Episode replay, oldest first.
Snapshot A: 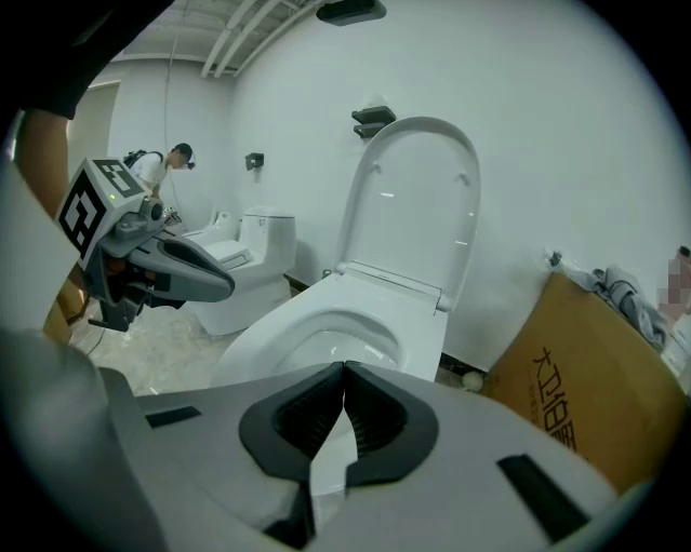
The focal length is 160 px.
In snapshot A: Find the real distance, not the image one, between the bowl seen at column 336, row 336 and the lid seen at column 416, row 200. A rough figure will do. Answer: 45 centimetres.
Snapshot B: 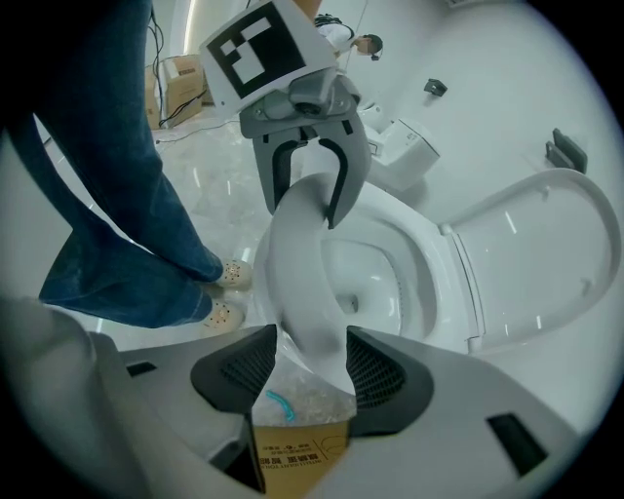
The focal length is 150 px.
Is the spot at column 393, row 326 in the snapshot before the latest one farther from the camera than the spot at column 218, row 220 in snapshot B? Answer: Nope.
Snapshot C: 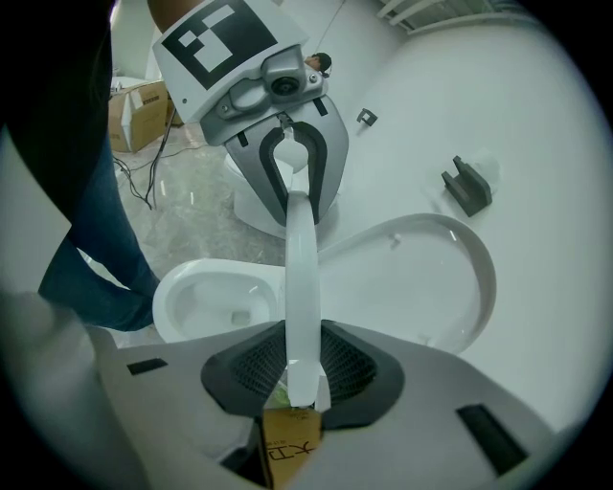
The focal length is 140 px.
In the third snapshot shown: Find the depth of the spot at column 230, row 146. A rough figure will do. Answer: 9 centimetres.
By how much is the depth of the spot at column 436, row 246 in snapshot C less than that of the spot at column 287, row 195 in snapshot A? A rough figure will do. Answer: 80 centimetres.
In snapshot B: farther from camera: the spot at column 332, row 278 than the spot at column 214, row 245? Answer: Nope.
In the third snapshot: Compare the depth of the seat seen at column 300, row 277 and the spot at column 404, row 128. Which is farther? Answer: The spot at column 404, row 128.
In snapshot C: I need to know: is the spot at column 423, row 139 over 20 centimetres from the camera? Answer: Yep.
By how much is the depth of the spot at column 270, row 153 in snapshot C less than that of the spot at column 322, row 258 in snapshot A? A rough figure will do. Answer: 90 centimetres.
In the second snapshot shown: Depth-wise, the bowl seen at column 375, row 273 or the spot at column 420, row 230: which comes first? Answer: The spot at column 420, row 230.
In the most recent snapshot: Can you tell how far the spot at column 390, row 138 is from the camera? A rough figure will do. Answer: 73 centimetres.
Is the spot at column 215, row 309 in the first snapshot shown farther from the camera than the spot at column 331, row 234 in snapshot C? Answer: Nope.
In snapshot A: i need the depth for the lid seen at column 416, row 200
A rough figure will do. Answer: 41 centimetres.
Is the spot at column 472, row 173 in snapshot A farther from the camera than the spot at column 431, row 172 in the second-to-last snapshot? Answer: Nope.
